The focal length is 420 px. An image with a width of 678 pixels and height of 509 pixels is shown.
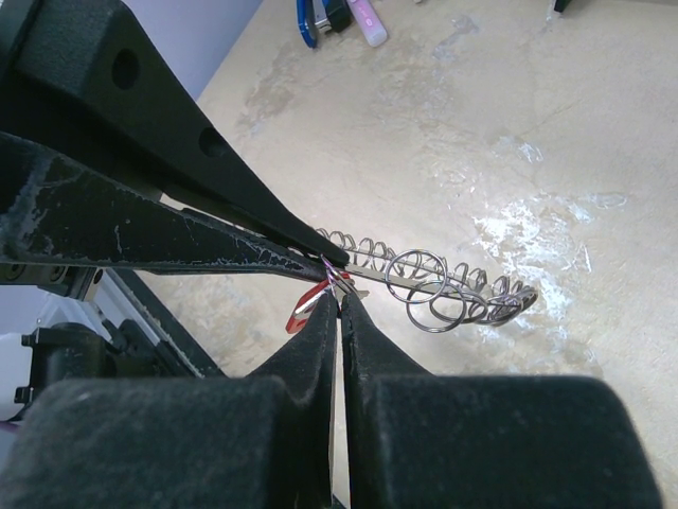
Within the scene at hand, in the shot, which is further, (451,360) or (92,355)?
(92,355)

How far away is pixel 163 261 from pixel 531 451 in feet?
0.33

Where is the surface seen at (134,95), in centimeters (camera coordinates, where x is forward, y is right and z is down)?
(8.6, -4.4, -3.4)

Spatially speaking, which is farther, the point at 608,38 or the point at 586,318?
the point at 608,38

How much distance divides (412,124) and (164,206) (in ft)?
1.22

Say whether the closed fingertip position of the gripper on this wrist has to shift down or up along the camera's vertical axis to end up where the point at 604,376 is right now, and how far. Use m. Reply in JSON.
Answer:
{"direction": "down", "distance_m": 0.067}

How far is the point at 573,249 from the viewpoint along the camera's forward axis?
32.7cm

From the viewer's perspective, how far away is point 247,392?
0.111 feet

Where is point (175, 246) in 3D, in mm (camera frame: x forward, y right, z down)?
(112, -46, -4)

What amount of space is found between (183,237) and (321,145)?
396mm

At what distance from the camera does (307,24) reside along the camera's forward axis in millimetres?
524

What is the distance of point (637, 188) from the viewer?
1.048ft

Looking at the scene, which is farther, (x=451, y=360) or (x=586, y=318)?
(x=451, y=360)

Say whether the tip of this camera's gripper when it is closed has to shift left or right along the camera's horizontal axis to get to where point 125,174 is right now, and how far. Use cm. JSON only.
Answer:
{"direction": "left", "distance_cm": 5.2}

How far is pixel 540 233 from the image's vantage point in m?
0.34

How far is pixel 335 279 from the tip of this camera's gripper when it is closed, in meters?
0.01

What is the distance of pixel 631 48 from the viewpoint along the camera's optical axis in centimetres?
35.4

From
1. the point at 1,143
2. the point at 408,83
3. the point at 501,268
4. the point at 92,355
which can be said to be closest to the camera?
the point at 1,143

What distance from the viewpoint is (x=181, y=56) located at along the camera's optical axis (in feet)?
2.01

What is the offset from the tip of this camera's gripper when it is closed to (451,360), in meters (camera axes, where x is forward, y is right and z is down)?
(0.195, 0.089, 0.067)

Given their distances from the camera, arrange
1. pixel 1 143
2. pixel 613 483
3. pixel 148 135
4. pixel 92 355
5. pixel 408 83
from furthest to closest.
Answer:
pixel 408 83 > pixel 92 355 > pixel 148 135 > pixel 1 143 > pixel 613 483

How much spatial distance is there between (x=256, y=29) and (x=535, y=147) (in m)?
0.47

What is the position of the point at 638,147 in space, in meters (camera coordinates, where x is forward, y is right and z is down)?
(0.328, 0.233, -0.089)

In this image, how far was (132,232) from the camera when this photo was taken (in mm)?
98

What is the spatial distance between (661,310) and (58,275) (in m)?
0.35

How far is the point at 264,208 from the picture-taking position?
13.3 cm

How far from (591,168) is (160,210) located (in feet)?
1.14
